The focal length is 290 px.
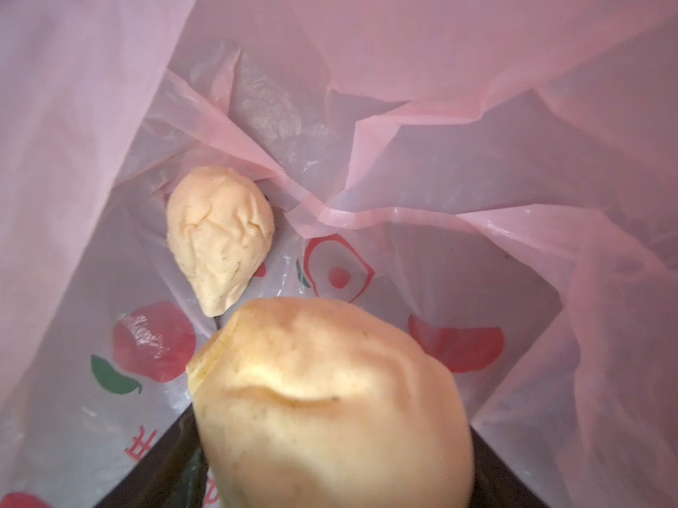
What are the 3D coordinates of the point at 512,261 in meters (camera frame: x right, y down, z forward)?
(0.115, 0.004, 0.204)

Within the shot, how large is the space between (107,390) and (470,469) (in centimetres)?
23.7

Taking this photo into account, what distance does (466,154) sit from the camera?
221 millimetres

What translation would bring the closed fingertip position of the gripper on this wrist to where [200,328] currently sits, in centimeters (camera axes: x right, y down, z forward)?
(-9.1, 0.2, 10.4)

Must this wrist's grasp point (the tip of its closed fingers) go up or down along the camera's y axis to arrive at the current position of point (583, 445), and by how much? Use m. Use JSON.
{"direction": "down", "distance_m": 0.057}

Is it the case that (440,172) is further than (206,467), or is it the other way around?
(440,172)

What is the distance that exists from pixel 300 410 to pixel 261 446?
11 mm

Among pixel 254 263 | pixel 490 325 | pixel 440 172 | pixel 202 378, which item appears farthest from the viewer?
pixel 440 172

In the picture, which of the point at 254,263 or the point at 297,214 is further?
the point at 297,214

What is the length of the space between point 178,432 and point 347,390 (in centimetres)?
4.6

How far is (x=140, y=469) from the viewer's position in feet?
0.203

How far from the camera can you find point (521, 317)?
19.8 centimetres

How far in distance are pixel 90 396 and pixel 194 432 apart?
0.622 feet

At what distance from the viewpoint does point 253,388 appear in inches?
2.75

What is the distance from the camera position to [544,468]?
0.182 metres

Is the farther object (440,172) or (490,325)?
(440,172)

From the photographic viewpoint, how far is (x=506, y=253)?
20.5 cm

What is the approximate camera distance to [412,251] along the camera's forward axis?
0.680ft

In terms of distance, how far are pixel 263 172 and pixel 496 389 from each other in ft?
0.696

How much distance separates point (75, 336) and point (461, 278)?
28.6 cm

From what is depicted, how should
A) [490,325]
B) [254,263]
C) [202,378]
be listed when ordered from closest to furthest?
[202,378] → [254,263] → [490,325]

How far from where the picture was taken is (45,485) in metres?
0.182

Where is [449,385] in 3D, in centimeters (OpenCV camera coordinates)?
(2.9, 3.3, 8.1)

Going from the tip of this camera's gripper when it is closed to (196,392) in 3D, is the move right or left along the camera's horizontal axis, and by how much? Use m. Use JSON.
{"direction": "left", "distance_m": 0.029}

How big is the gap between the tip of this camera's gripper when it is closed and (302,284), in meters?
0.114

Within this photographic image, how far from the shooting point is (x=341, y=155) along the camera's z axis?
0.222 meters

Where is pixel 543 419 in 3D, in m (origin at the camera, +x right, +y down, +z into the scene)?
(0.122, 0.093, 0.187)
